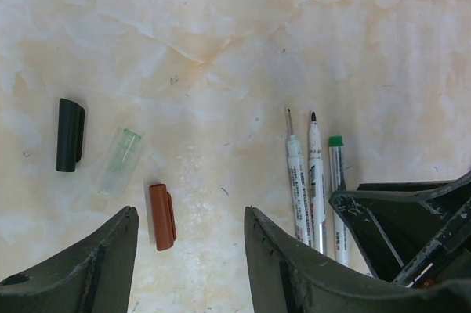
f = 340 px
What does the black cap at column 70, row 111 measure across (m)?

~0.014m

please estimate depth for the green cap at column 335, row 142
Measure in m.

~0.258m

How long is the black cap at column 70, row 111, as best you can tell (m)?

~0.041m

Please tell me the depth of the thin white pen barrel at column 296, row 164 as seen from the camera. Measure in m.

~0.246m

